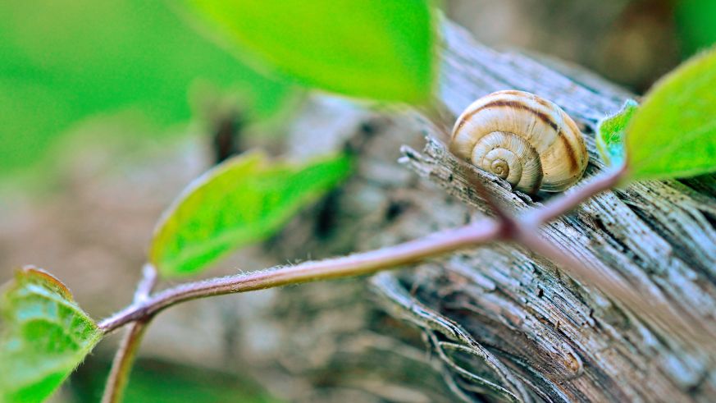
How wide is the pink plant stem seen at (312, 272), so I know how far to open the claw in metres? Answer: 0.002 metres
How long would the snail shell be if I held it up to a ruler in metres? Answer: 0.017 metres
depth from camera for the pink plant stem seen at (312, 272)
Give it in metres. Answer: 0.105 metres
